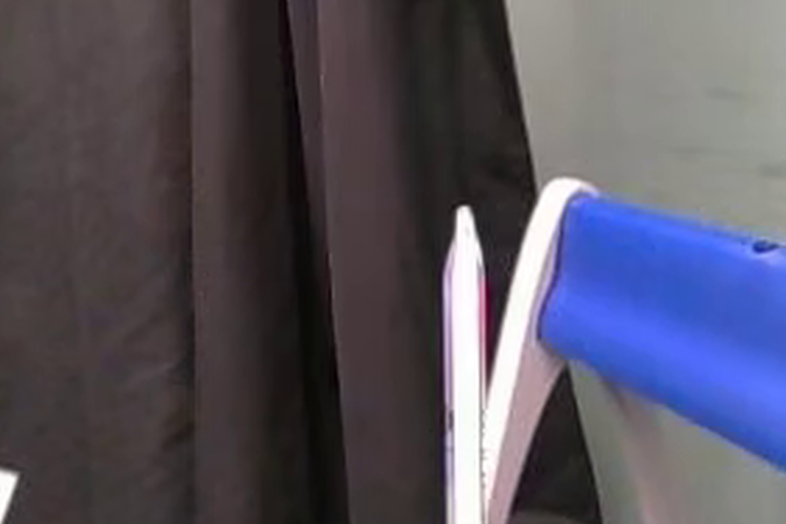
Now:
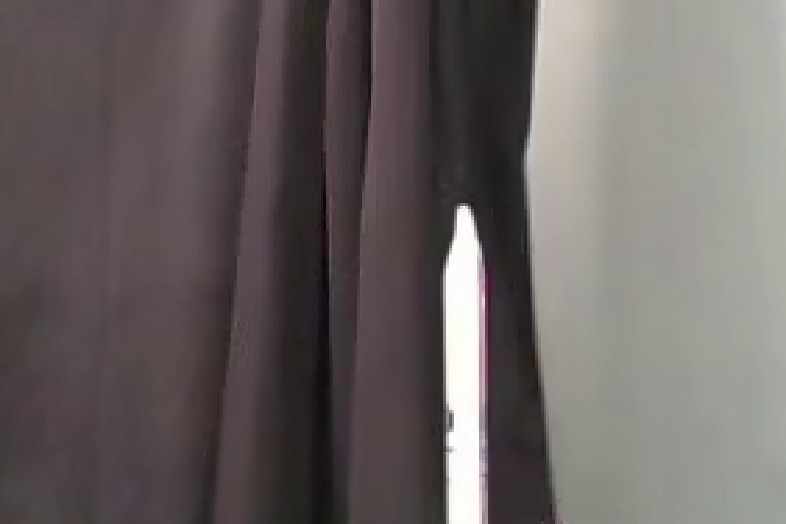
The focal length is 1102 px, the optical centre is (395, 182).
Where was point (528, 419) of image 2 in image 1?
[509, 138]
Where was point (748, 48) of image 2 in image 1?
out of view
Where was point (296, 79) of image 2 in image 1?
out of view
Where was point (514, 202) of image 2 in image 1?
out of view
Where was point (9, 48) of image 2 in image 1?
out of view
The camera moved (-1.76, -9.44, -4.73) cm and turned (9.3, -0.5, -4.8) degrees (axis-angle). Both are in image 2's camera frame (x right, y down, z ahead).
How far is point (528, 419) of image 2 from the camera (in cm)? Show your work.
In image 1: (509, 138)
Lens distortion: small
Without the rotation = (509, 138) rotated by (-9.3, 0.5, 4.8) degrees = (515, 328)
Shift in y = 328 − 419 = -91 px
Pixels from centre = 328 − 182 = 146 px
Depth = (focal length × move down − pixels from centre × move ahead) ÷ shift = (1102 × (-9.44) − 146 × (-4.73)) ÷ (-91) = (-10402.88 − (-690.58)) ÷ (-91) = -9712.3 ÷ (-91) = 106.7 cm
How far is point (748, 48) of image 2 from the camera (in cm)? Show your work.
In image 1: out of view, so can't triangulate
Depth by eye ≈ 102.5 cm
